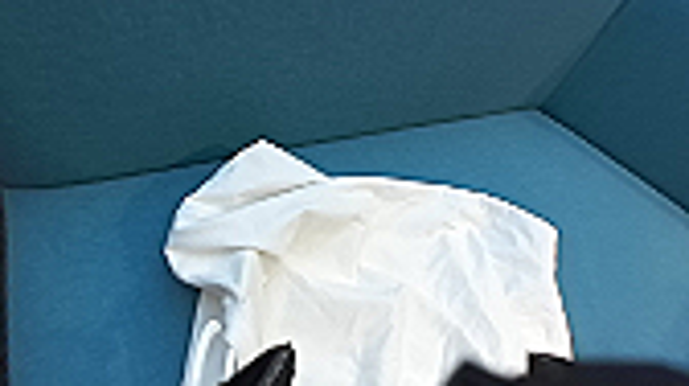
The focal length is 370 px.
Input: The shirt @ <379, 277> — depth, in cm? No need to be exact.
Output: 45
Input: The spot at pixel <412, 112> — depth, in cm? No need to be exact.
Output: 63
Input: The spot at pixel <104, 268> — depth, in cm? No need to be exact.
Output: 40
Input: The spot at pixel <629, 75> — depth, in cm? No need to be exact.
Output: 70
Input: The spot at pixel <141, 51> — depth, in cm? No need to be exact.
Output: 36
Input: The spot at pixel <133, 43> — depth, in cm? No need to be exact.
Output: 35
